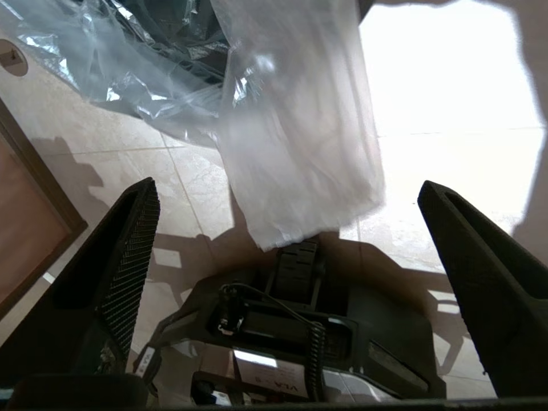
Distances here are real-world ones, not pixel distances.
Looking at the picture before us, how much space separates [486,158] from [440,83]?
12.5 cm

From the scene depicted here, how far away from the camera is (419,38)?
42.6 cm

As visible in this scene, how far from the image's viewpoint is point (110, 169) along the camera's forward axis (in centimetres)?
69.6

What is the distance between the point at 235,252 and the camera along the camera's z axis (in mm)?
751

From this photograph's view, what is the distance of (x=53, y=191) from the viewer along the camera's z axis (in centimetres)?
75.6

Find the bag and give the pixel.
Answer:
(298,131)

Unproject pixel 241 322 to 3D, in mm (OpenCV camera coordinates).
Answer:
(-45, 161, 505)

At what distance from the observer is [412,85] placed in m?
0.460

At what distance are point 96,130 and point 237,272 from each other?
1.222 ft

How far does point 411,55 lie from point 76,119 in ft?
1.801

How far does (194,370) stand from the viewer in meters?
0.568

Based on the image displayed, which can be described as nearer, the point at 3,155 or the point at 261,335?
the point at 261,335

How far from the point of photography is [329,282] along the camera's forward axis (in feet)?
2.168

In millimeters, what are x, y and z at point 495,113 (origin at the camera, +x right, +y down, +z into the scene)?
(270, -112, 453)

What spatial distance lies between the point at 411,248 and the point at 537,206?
0.185 metres

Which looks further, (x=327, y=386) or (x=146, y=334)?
(x=146, y=334)

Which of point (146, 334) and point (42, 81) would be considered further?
point (146, 334)

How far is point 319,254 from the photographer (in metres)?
0.615
